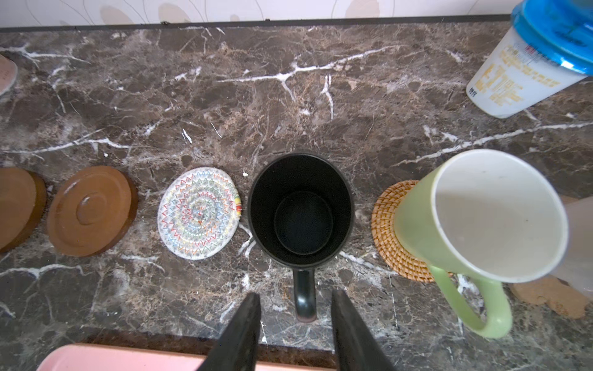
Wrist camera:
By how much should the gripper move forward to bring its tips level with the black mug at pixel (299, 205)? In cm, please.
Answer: 15cm
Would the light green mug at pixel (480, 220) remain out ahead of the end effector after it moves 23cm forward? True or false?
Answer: false
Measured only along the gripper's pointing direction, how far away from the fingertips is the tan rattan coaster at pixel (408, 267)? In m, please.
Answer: 0.10m
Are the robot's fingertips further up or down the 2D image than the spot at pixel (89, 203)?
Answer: down
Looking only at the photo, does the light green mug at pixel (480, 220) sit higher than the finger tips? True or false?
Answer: true
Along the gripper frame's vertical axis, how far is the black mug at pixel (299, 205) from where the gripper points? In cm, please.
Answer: down 4cm
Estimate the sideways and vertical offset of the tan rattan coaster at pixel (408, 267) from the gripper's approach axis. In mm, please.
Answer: right 122mm, down 89mm
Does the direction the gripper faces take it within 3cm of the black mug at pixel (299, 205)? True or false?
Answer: false
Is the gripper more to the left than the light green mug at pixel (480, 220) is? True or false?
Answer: true
